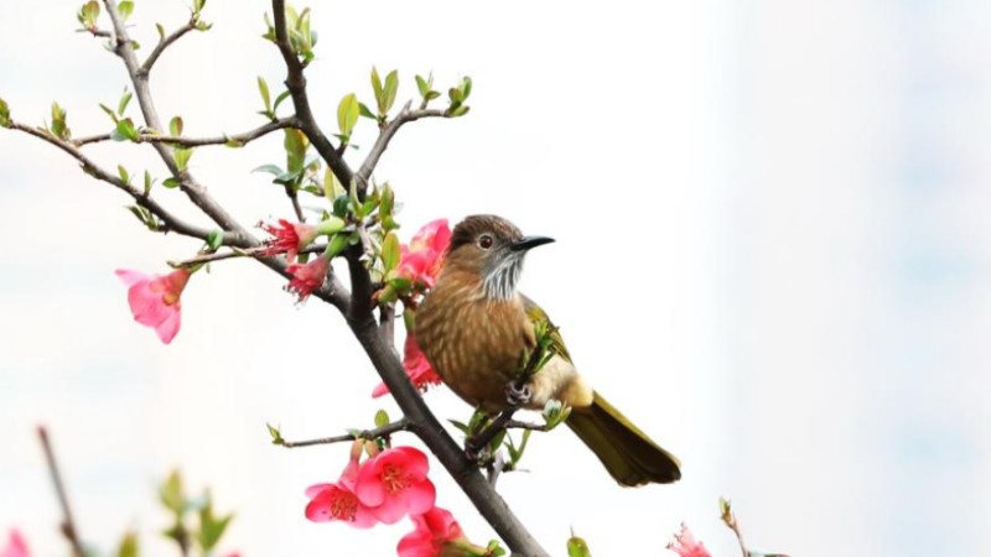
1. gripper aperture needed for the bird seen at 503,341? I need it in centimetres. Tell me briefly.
Measured across, the bird seen at 503,341 comes to 8 centimetres.
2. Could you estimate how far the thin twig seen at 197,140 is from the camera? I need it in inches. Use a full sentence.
The depth of the thin twig seen at 197,140 is 28 inches.
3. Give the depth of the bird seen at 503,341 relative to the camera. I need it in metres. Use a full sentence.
From the lens, the bird seen at 503,341 is about 0.88 metres away.
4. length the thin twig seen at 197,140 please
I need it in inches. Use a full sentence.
From one end to the other, the thin twig seen at 197,140 is roughly 3 inches.
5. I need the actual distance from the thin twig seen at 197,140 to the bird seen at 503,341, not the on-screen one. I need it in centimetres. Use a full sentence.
The distance separating the thin twig seen at 197,140 and the bird seen at 503,341 is roughly 21 centimetres.
